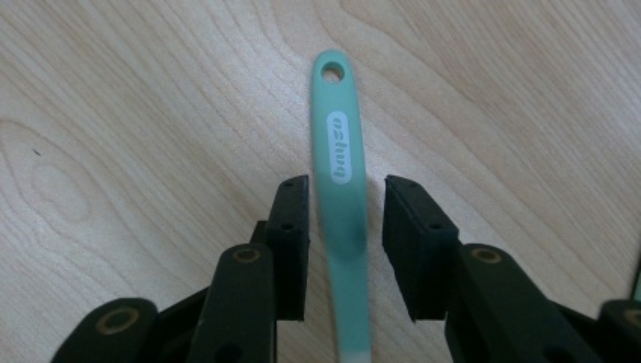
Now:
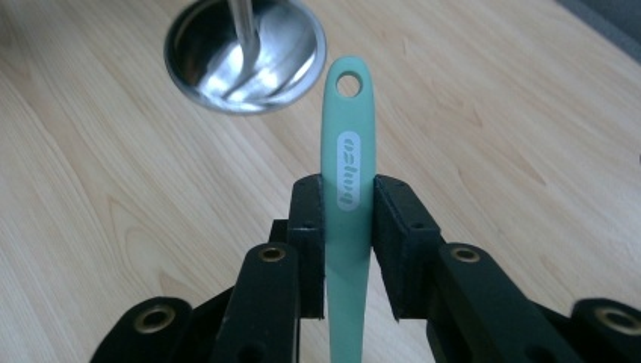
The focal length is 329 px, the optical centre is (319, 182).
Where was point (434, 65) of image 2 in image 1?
out of view
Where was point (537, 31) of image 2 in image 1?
out of view
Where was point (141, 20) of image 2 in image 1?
out of view
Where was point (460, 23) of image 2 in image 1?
out of view
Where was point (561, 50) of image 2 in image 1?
out of view
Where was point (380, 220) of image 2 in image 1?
on the gripper
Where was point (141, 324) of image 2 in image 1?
on the gripper
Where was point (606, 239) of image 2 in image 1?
out of view
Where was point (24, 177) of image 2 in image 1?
out of view
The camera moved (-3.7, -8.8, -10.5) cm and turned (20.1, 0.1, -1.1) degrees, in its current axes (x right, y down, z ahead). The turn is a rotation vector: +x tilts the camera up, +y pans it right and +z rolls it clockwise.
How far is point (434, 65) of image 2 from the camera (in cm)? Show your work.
In image 1: out of view, so can't triangulate
Depth by eye ~ 31.2 cm
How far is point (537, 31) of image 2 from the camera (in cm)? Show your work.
In image 1: out of view, so can't triangulate
Depth by eye ~ 33.7 cm
